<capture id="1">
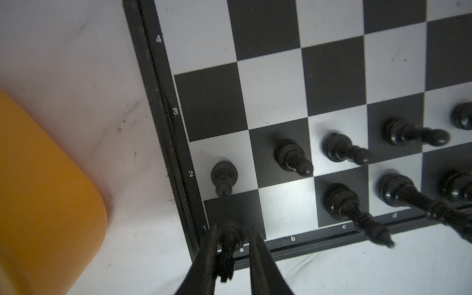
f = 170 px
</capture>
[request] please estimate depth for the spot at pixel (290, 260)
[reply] 5.5 in
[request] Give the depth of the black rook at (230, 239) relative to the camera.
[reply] 3.7 in
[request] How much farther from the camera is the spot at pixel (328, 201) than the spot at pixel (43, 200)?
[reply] 1.0 in
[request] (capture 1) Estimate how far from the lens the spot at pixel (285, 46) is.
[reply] 3.6 in
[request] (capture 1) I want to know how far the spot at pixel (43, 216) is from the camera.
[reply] 3.0 in
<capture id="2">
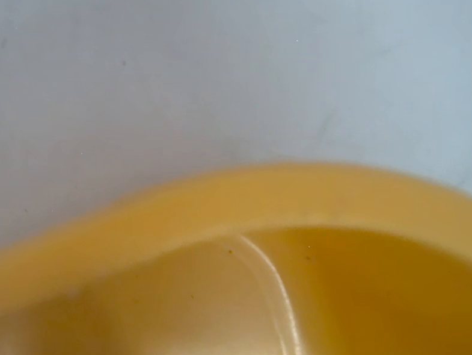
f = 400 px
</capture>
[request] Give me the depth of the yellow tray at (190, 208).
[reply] 1.5 in
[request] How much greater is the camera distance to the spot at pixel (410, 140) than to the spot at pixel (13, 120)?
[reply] 1.2 in
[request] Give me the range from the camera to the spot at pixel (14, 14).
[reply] 3.5 in
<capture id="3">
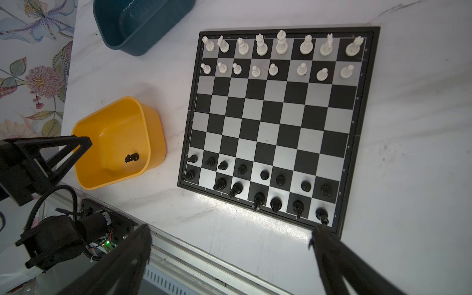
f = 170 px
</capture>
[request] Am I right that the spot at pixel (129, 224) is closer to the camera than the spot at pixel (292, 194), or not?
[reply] nope
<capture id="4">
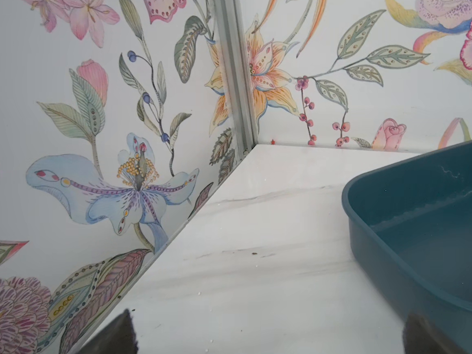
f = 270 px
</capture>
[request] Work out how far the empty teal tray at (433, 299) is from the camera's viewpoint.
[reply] 6.1 in
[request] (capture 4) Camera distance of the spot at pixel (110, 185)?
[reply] 13.5 in
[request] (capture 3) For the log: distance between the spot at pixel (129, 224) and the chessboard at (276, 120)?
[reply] 17.1 in
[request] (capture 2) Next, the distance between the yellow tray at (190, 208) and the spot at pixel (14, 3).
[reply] 3.1 in
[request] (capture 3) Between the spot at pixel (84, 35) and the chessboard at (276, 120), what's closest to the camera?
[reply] the chessboard at (276, 120)
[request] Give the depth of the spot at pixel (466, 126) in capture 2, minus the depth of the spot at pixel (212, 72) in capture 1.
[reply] 1.4 in
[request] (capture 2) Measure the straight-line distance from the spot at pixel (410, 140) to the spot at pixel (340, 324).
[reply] 1.9 in
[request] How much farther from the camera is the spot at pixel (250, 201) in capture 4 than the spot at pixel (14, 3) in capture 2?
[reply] 11.8 in
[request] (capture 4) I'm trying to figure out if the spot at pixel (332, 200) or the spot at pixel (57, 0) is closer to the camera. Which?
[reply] the spot at pixel (57, 0)
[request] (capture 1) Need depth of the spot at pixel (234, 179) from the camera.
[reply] 3.8 in
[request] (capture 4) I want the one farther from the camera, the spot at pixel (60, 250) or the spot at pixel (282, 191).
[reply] the spot at pixel (282, 191)
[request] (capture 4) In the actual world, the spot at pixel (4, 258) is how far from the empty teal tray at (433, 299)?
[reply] 13.1 in
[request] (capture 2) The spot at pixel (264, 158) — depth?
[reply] 4.4 in
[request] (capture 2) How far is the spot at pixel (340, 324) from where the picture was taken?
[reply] 4.5 in
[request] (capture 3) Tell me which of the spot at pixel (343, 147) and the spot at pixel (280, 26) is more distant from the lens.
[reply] the spot at pixel (280, 26)
